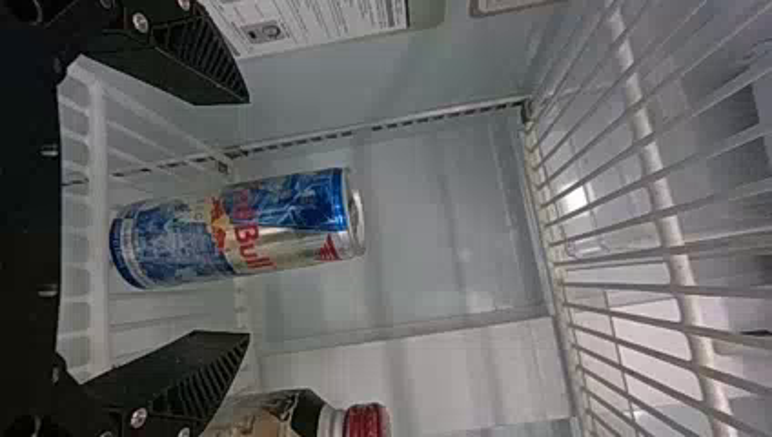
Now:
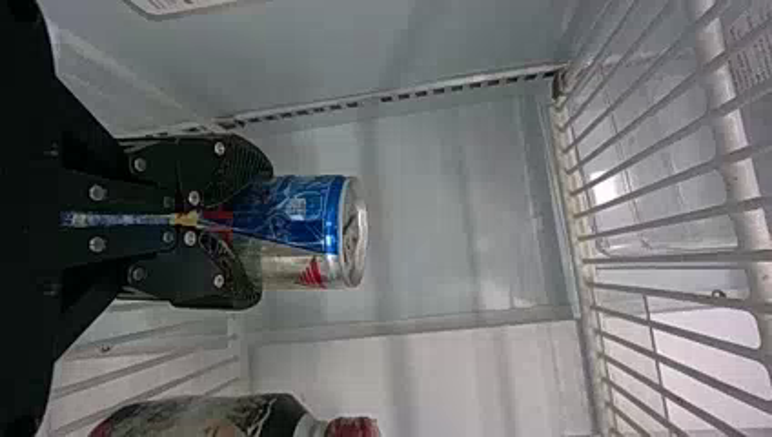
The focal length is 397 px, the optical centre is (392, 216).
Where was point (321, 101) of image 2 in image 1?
[318, 131]
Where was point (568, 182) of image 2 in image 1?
[539, 197]
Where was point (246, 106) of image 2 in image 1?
[251, 138]
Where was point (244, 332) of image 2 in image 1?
[253, 341]
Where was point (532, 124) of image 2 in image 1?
[505, 146]
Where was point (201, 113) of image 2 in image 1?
[209, 144]
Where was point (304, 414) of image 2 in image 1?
[324, 404]
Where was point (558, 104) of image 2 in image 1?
[526, 128]
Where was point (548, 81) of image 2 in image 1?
[517, 109]
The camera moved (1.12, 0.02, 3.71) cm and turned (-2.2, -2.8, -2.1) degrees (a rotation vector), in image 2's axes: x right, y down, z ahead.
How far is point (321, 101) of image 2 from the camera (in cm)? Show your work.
In image 1: (318, 131)
Lens distortion: small
With the camera's turn undone = (318, 131) rotated by (2.2, 2.8, 2.1) degrees = (341, 113)
Parallax in x = 341 − 321 = 20 px
Pixels from centre = 341 − 392 = -51 px
Depth = (focal length × move right − pixels from centre × move ahead) / parallax = (397 × 1.12 − (-51) × 3.71) / 20 = (444.64 − (-189.21)) / 20 = 633.85 / 20 = 31.7 cm
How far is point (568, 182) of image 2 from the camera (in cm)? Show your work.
In image 1: (539, 197)
Lens distortion: small
With the camera's turn undone = (539, 197) rotated by (2.2, 2.8, 2.1) degrees = (563, 187)
Parallax in x = 563 − 568 = -5 px, too small to triangulate
Depth by eye ≈ 29.8 cm
